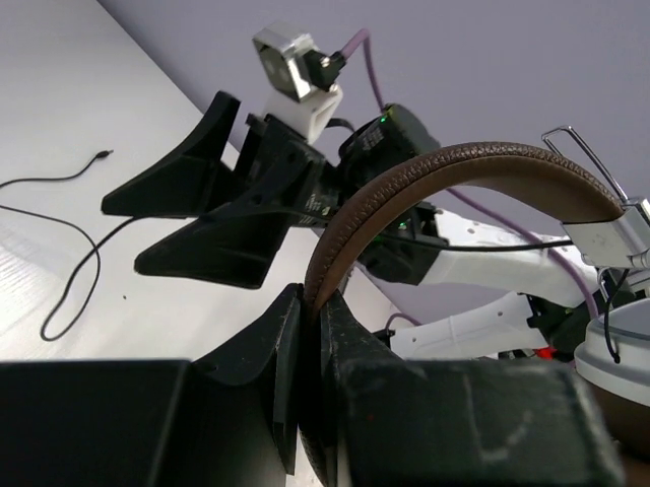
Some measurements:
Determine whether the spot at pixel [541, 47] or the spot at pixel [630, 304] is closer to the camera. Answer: The spot at pixel [630, 304].
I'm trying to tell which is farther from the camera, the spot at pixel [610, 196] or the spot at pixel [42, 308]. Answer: The spot at pixel [42, 308].
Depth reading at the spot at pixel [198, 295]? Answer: About 56.1 centimetres.
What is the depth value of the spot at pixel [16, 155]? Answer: About 46.9 centimetres.
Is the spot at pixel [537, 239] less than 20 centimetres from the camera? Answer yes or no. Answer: No.
